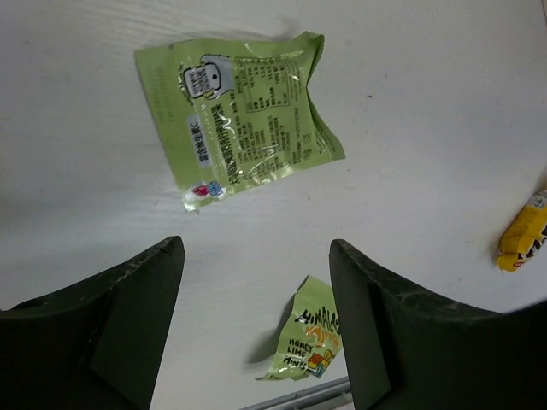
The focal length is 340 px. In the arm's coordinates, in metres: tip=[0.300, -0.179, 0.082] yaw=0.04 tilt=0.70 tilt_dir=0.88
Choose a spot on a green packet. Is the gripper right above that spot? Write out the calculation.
Green packet: pixel (240, 125)
Spot straight below the gripper: (205, 200)
Error right in the picture ≈ 0.022 m
Error up in the picture ≈ 0.044 m
Picture right, in the arm's axes = (cos(yaw), sin(yaw)) = (cos(0.04), sin(0.04)) = (0.999, 0.040)
Picture up, in the arm's axes = (-sin(yaw), cos(yaw)) = (-0.040, 0.999)
Move = error right × picture right + error up × picture up = 0.022 × (0.999, 0.040) + 0.044 × (-0.040, 0.999) = (0.020, 0.045) m
New position = tip + move = (0.300, -0.179) + (0.020, 0.045) = (0.320, -0.134) m
Distance to move = √(0.020² + 0.045²) = 0.049 m
Lined up (within 0.02 m)? 0.049 ≥ 0.02, so no
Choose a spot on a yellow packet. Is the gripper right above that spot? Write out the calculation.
Yellow packet: pixel (525, 237)
Spot straight below the gripper: (205, 200)
Error right in the picture ≈ 0.362 m
Error up in the picture ≈ -0.102 m
Picture right, in the arm's axes = (cos(yaw), sin(yaw)) = (cos(0.04), sin(0.04)) = (0.999, 0.040)
Picture up, in the arm's axes = (-sin(yaw), cos(yaw)) = (-0.040, 0.999)
Move = error right × picture right + error up × picture up = 0.362 × (0.999, 0.040) + (-0.102) × (-0.040, 0.999) = (0.366, -0.087) m
New position = tip + move = (0.300, -0.179) + (0.366, -0.087) = (0.666, -0.266) m
Distance to move = √(0.366² + (-0.087)²) = 0.376 m
Lined up (within 0.02 m)? 0.376 ≥ 0.02, so no
